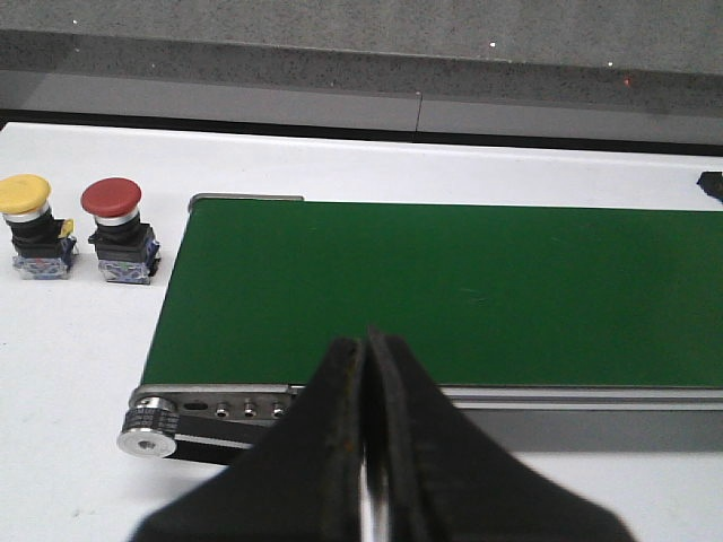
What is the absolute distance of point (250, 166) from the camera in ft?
1.756

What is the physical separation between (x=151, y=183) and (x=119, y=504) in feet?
0.949

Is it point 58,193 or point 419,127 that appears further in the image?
point 419,127

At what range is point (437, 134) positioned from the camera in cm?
58.6

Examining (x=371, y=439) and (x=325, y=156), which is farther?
(x=325, y=156)

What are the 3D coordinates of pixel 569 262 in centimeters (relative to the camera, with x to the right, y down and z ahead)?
(13.8, 1.1, 37.0)

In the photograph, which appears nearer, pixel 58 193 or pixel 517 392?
pixel 517 392

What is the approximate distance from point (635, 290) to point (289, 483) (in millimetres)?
341

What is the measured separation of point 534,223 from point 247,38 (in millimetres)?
311

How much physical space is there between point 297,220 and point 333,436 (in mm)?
312

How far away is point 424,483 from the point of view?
0.066m

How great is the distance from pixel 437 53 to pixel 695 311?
30.9cm

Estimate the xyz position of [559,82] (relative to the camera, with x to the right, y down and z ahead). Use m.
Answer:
(0.186, -0.154, 0.527)

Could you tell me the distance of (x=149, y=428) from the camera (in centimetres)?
26.8

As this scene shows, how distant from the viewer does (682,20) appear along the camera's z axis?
1.998 ft

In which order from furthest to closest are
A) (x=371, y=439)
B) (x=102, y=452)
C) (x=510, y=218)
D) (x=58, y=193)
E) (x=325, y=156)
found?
(x=325, y=156)
(x=58, y=193)
(x=510, y=218)
(x=102, y=452)
(x=371, y=439)

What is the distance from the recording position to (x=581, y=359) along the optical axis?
0.313 m

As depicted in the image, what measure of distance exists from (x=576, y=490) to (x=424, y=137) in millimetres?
373

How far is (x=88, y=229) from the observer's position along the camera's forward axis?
0.461 m

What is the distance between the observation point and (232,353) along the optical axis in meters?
0.303

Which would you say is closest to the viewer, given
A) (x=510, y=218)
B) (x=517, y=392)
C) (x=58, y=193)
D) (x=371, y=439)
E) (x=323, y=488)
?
(x=323, y=488)

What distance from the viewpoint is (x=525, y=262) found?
367 mm

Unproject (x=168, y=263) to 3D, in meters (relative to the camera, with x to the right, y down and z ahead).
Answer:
(-0.153, 0.014, 0.440)
